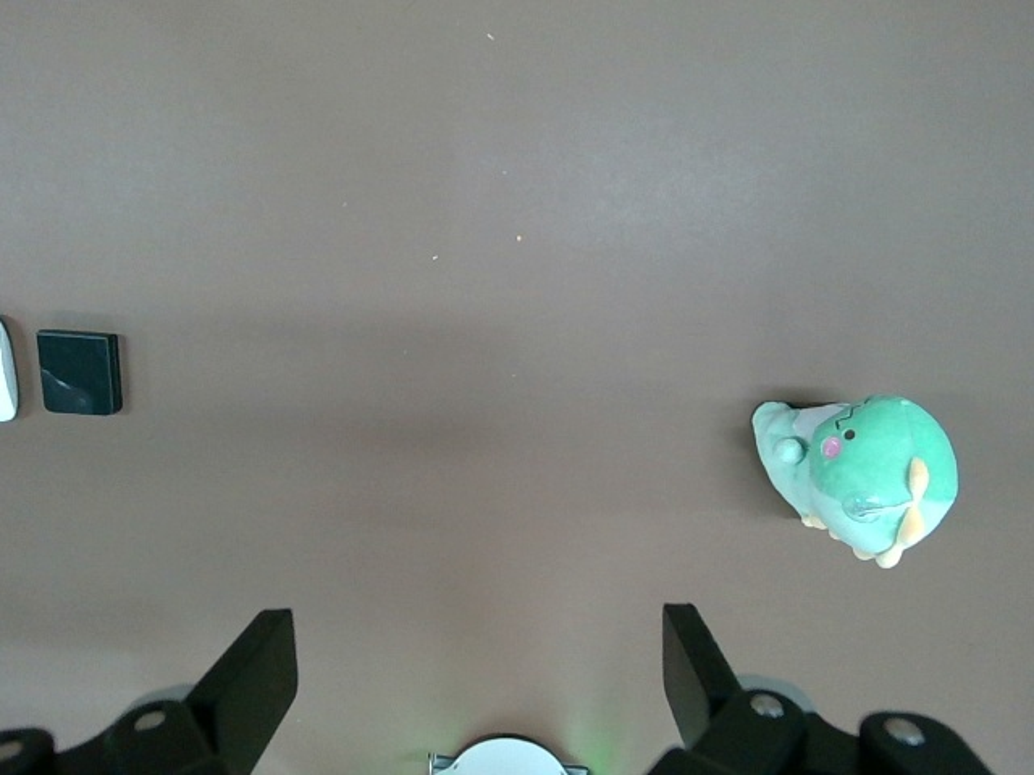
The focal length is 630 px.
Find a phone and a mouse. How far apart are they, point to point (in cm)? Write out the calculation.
Phone: at (79, 372), depth ≈ 62.2 cm
Mouse: at (5, 393), depth ≈ 63.2 cm
Difference across the image ≈ 8.6 cm
Depth difference = 63.2 − 62.2 = 1.0 cm
Straight-line distance = √(difference across the image² + depth difference²) = √(8.6² + 1.0²) = 8.7 cm
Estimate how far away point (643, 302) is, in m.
0.607
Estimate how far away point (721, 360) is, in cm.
61.7
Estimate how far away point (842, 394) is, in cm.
62.0
